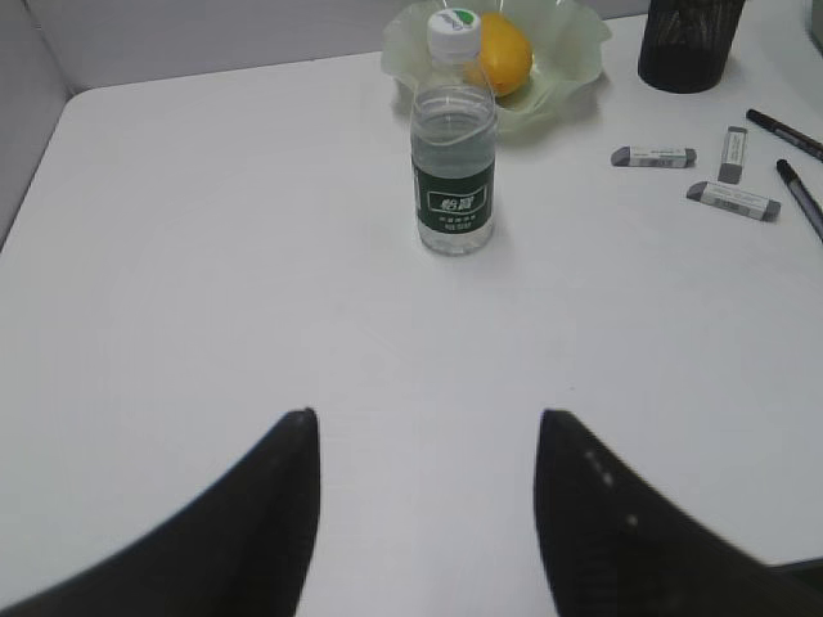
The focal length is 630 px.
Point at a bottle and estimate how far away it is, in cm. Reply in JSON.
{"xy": [453, 109], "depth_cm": 40.1}
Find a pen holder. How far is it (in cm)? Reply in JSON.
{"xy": [689, 32], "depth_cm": 56.5}
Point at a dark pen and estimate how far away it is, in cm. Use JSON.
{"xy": [810, 206], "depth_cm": 47.9}
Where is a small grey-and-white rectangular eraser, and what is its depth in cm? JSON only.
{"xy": [741, 202], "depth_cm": 48.4}
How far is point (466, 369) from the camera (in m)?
0.414
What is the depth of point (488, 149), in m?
0.420
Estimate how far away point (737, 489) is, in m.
0.350
